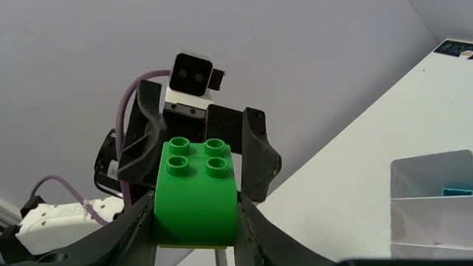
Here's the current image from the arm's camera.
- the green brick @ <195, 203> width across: 3.1 cm
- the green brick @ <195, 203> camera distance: 12.2 cm
